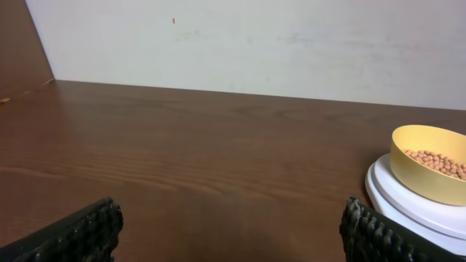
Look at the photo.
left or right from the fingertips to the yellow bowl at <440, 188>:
right
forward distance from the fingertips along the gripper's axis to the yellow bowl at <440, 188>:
13.0 centimeters
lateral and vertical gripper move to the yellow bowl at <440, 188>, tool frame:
22.3 centimeters to the right, then 9.4 centimeters down
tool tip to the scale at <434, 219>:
27.3 centimeters
